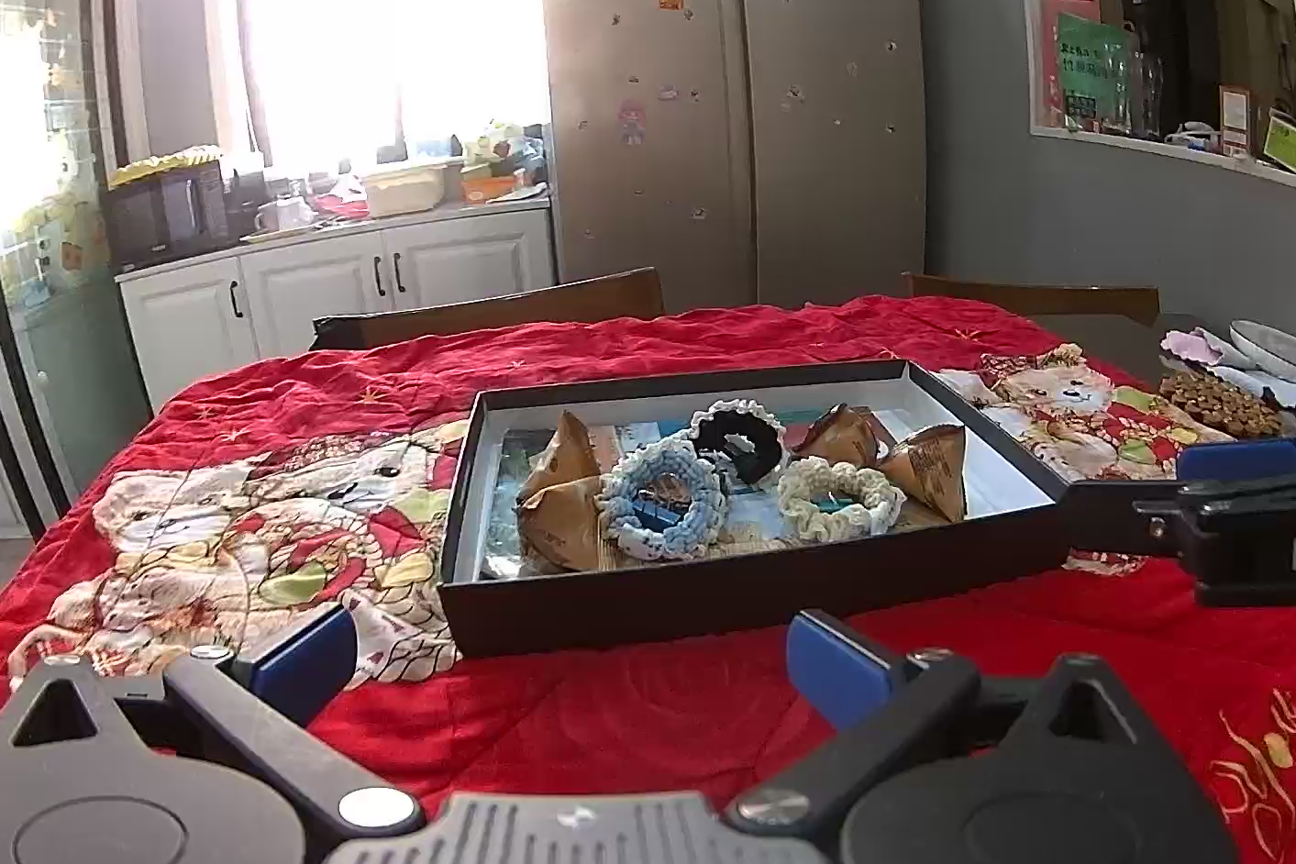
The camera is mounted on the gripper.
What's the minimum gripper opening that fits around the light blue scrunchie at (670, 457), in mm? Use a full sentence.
Width-wise, the light blue scrunchie at (670, 457) comes in at 61 millimetres.

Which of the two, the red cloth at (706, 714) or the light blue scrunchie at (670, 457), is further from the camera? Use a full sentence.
Of the red cloth at (706, 714) and the light blue scrunchie at (670, 457), the more remote from the camera is the light blue scrunchie.

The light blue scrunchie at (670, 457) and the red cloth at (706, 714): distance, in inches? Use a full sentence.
The direct distance between the light blue scrunchie at (670, 457) and the red cloth at (706, 714) works out to 5.5 inches.

